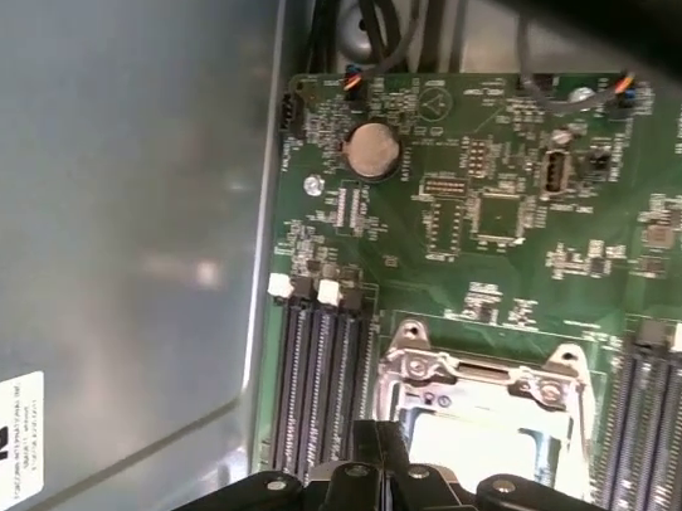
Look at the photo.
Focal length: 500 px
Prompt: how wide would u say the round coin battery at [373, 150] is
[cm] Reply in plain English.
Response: The round coin battery at [373, 150] is roughly 2.1 centimetres across.

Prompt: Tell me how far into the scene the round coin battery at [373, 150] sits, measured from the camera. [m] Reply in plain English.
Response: In this image, the depth of the round coin battery at [373, 150] is roughly 0.184 metres.

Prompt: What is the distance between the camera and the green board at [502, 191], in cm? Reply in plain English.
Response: The z-distance from the camera to the green board at [502, 191] is 17.5 centimetres.

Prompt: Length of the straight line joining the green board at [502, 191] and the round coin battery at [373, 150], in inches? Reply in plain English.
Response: Straight-line distance, the green board at [502, 191] to the round coin battery at [373, 150]: 1.9 inches.

